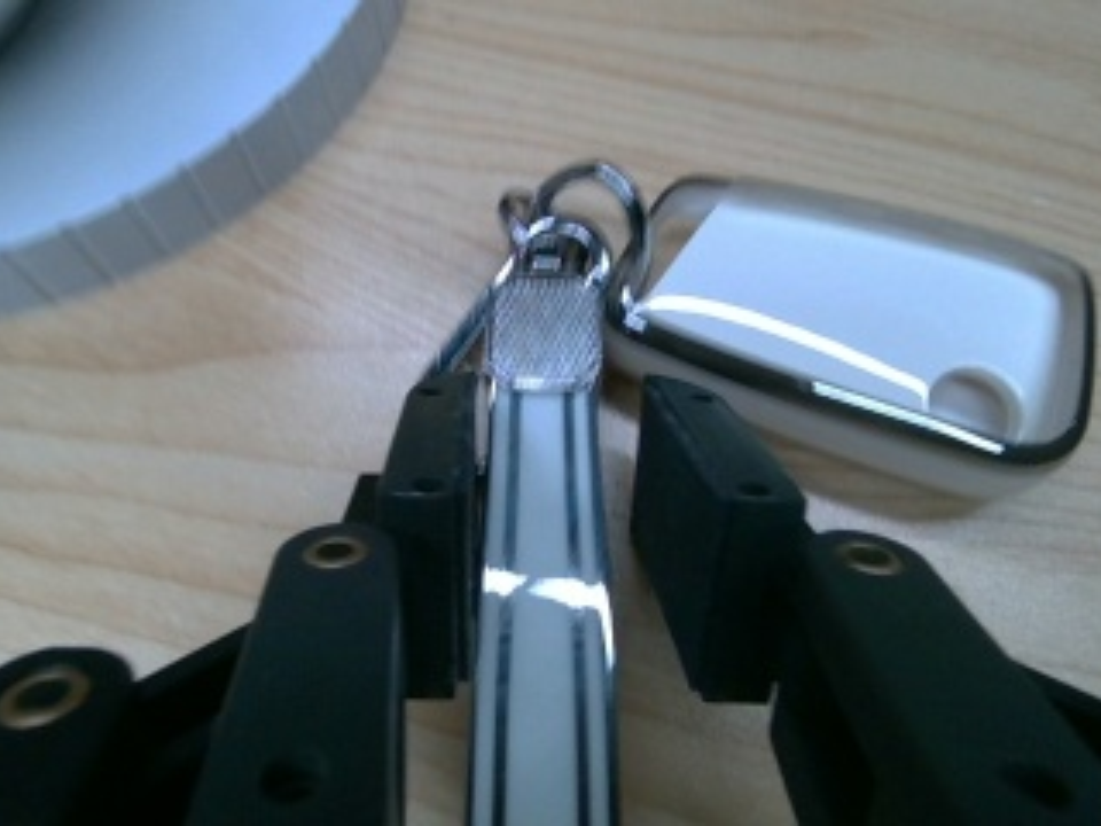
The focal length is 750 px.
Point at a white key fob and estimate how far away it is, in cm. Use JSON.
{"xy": [854, 345], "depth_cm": 10.8}
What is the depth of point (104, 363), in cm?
12.4
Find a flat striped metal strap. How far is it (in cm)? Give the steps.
Location: (545, 569)
Edge pixels: (486, 516), (603, 516)
Span in the image = 603 - 486 = 117 px
Actual span ≈ 1.3 cm
Distance from the camera = focal length * actual span / span in the image = 750 * 1.3 / 117 = 8.3 cm
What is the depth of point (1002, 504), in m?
0.112
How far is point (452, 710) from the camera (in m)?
0.094
